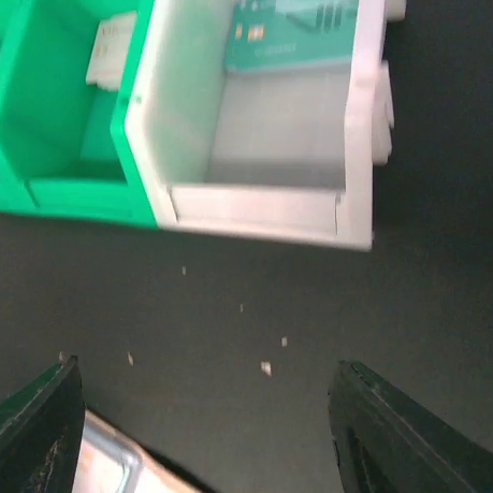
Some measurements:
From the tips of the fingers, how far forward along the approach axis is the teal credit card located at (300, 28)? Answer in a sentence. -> The teal credit card located at (300, 28) lies ahead of the gripper tips, along the gripper axis, by 22.4 cm.
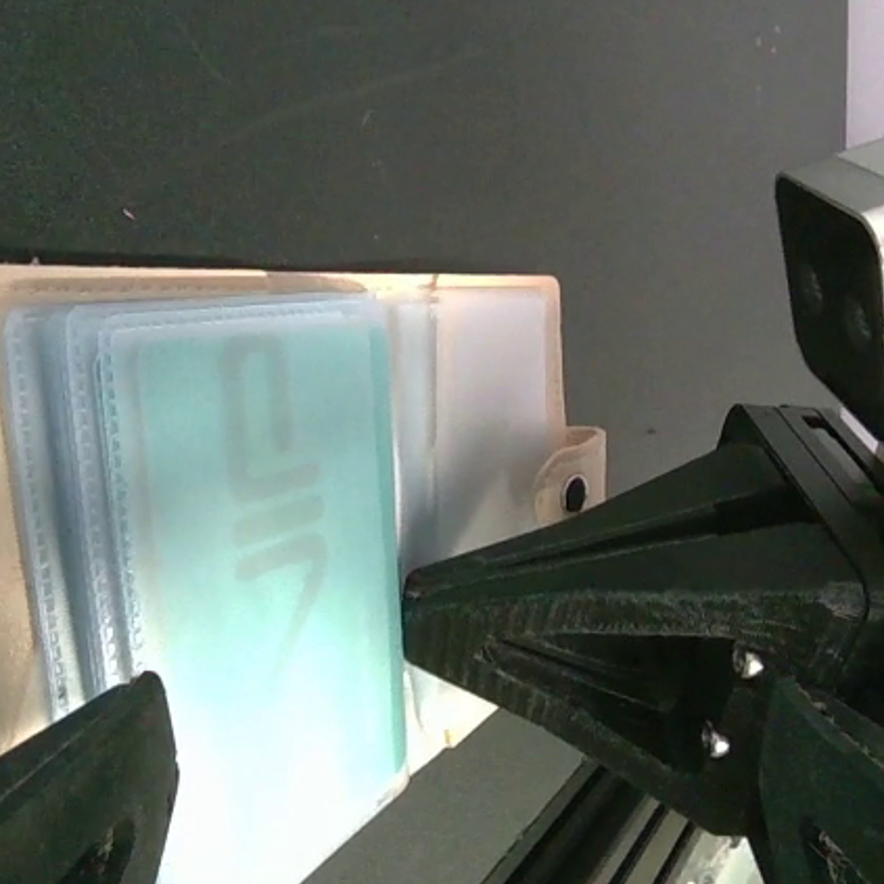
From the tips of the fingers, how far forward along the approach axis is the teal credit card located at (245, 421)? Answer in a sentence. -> The teal credit card located at (245, 421) lies ahead of the gripper tips, along the gripper axis, by 3.9 cm.
